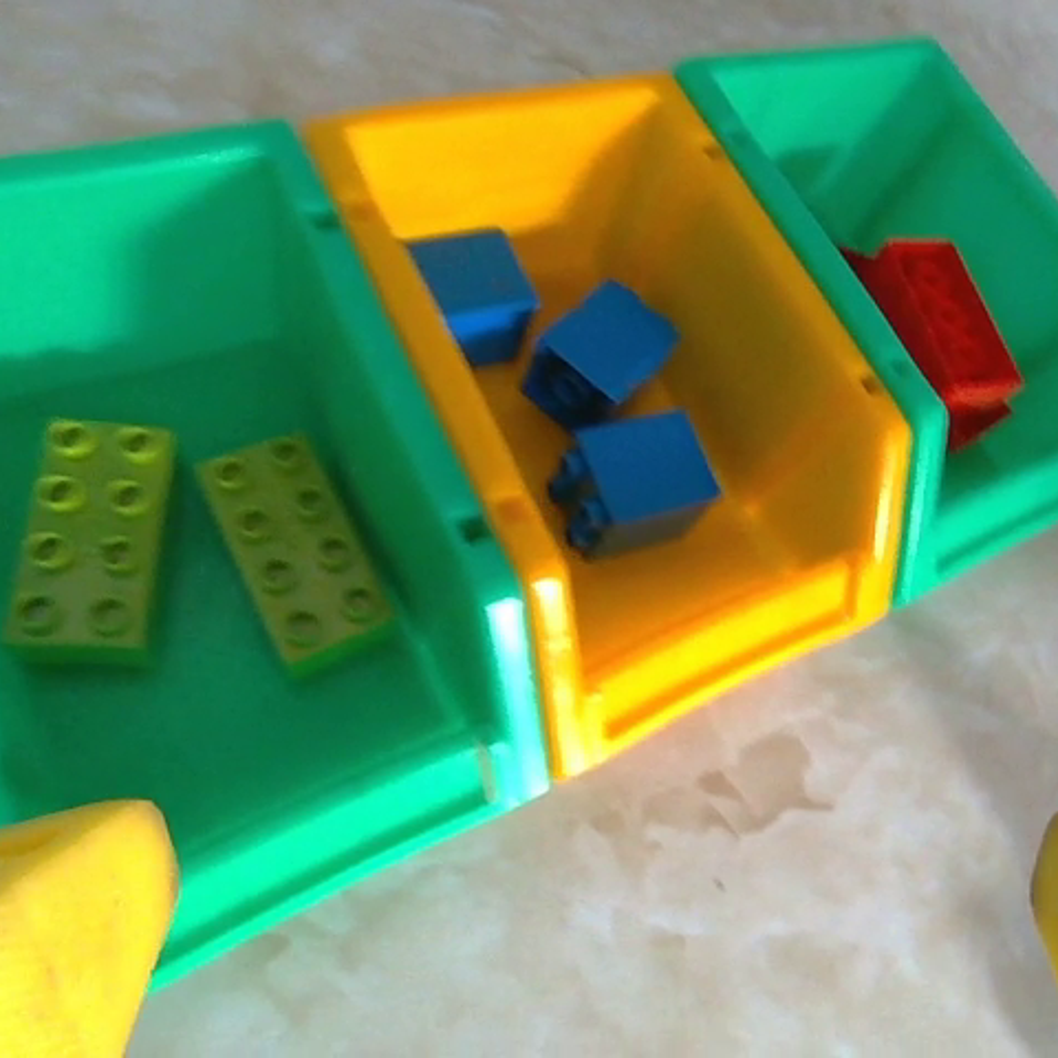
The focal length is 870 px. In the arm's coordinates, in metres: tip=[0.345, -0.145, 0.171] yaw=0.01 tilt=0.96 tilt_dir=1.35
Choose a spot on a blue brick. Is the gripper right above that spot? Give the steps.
Blue brick: pixel (470, 270)
Going straight down, the gripper lands at: (417, 920)
Gap right in the picture: about -0.007 m, after correcting for the viewing angle (in raw pixels, the point is right of the landing spot)
Gap up in the picture: about 0.186 m
Picture right, in the arm's axes = (cos(yaw), sin(yaw)) = (cos(0.01), sin(0.01)) = (1.000, 0.010)
Picture up, in the arm's axes = (-sin(yaw), cos(yaw)) = (-0.010, 1.000)
Move = gap right * picture right + gap up * picture up = -0.007 * (1.000, 0.010) + 0.186 * (-0.010, 1.000) = (-0.009, 0.186) m
New position = tip + move = (0.345, -0.145) + (-0.009, 0.186) = (0.336, 0.041) m
Length of the move = sqrt((-0.009)^2 + 0.186^2) = 0.186 m
Lined up (within 0.02 m)? 0.186 >= 0.02, so no
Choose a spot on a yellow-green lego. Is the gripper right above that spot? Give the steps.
Yellow-green lego: pixel (84, 585)
Going straight down, the gripper lands at: (417, 920)
Gap right in the picture: about -0.093 m
Gap up in the picture: about 0.074 m
Picture right, in the arm's axes = (cos(yaw), sin(yaw)) = (cos(0.01), sin(0.01)) = (1.000, 0.010)
Picture up, in the arm's axes = (-sin(yaw), cos(yaw)) = (-0.010, 1.000)
Move = gap right * picture right + gap up * picture up = -0.093 * (1.000, 0.010) + 0.074 * (-0.010, 1.000) = (-0.094, 0.073) m
New position = tip + move = (0.345, -0.145) + (-0.094, 0.073) = (0.251, -0.072) m
Length of the move = sqrt((-0.094)^2 + 0.073^2) = 0.119 m
Lined up (within 0.02 m)? 0.119 >= 0.02, so no
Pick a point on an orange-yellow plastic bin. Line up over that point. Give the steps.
Orange-yellow plastic bin: pixel (607, 181)
Going straight down, the gripper lands at: (417, 920)
Gap right in the picture: about 0.034 m
Gap up in the picture: about 0.228 m
Picture right, in the arm's axes = (cos(yaw), sin(yaw)) = (cos(0.01), sin(0.01)) = (1.000, 0.010)
Picture up, in the arm's axes = (-sin(yaw), cos(yaw)) = (-0.010, 1.000)
Move = gap right * picture right + gap up * picture up = 0.034 * (1.000, 0.010) + 0.228 * (-0.010, 1.000) = (0.032, 0.228) m
New position = tip + move = (0.345, -0.145) + (0.032, 0.228) = (0.377, 0.083) m
Length of the move = sqrt(0.032^2 + 0.228^2) = 0.230 m
Lined up already (within 0.02 m)? 0.230 >= 0.02, so no
